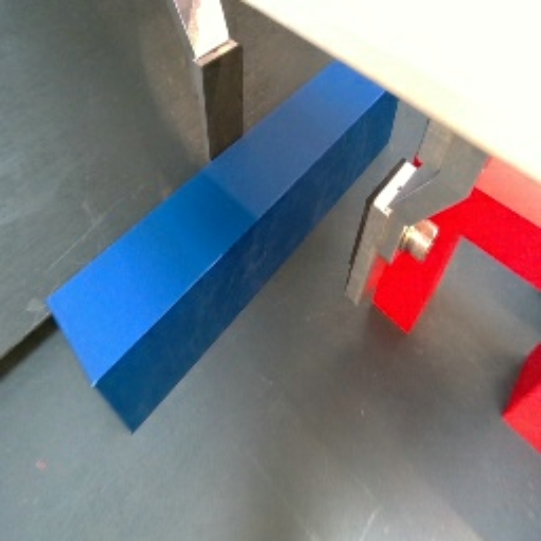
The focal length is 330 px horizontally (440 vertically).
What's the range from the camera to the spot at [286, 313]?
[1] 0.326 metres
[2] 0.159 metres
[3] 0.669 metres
2
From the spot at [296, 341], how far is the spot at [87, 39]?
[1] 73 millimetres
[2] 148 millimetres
2
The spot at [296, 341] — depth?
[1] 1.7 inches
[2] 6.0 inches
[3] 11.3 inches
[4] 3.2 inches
2
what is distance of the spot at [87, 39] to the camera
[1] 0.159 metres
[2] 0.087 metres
1
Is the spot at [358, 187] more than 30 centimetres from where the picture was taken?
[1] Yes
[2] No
2
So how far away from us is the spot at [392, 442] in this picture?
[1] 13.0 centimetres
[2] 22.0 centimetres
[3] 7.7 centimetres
1
